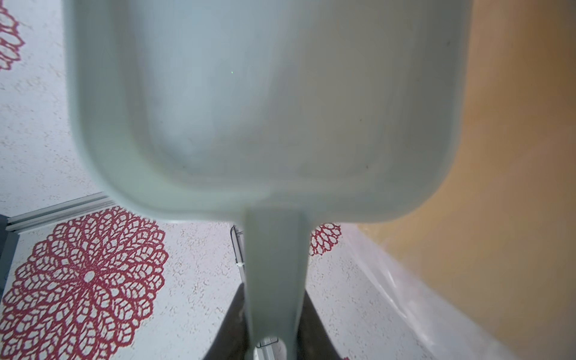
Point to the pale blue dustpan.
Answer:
(265, 109)

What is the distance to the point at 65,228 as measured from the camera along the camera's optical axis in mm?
560

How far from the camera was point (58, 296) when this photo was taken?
0.48 m

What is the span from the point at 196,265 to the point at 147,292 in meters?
0.12

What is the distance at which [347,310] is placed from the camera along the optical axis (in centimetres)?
46.6

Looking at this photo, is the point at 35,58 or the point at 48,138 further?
the point at 48,138

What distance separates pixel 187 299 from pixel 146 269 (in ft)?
0.43

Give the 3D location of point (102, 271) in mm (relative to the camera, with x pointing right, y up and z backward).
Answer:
(-423, -217, -506)

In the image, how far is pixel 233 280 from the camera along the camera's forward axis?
1.623 ft

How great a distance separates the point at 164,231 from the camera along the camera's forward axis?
554 millimetres

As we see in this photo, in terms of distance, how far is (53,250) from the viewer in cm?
53.1

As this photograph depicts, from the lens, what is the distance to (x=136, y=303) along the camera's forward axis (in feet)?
1.55

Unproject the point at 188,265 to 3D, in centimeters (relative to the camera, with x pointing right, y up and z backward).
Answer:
(-20.8, -20.5, -51.1)

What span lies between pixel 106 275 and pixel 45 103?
0.38 meters

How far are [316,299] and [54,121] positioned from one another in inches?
25.73

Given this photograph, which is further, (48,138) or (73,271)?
(73,271)

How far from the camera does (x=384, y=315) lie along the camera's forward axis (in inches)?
18.19

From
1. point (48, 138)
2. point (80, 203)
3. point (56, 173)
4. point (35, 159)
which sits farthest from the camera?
point (80, 203)
